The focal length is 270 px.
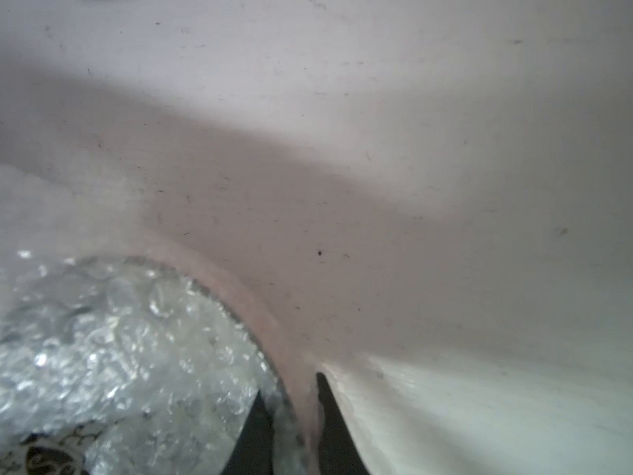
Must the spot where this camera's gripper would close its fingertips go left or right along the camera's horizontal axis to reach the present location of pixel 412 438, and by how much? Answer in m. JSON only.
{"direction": "right", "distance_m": 0.049}

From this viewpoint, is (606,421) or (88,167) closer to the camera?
(606,421)

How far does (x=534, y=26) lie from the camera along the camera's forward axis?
0.304 feet

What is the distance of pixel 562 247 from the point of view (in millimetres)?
100

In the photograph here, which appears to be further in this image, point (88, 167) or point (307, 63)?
point (88, 167)

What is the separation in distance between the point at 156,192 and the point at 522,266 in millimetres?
157

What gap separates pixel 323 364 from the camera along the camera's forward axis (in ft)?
0.407

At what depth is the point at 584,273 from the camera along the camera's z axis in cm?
10.0

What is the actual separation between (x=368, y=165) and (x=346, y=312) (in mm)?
58

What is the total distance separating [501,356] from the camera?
4.27 inches

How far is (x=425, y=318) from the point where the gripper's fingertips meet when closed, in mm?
57

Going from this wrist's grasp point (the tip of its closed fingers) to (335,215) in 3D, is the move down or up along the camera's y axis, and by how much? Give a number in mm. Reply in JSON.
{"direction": "up", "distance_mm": 58}

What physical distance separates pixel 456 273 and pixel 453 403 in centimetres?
5.1

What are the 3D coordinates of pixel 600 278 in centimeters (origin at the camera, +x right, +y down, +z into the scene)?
(9.6, 1.3, 10.0)

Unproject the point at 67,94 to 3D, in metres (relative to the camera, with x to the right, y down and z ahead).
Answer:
(-0.129, -0.069, 0.126)

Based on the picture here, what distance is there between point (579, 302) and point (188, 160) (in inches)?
6.35

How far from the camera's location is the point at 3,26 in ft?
0.420

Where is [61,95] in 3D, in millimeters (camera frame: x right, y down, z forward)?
(-133, -69, 127)

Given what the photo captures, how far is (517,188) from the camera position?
0.100 metres

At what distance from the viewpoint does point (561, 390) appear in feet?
0.349

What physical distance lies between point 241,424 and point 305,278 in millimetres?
56

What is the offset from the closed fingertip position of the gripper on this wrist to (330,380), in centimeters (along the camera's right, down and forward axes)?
(1.4, 1.2, 2.9)

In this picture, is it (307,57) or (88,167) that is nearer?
(307,57)

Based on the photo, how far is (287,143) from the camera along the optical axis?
11.0cm
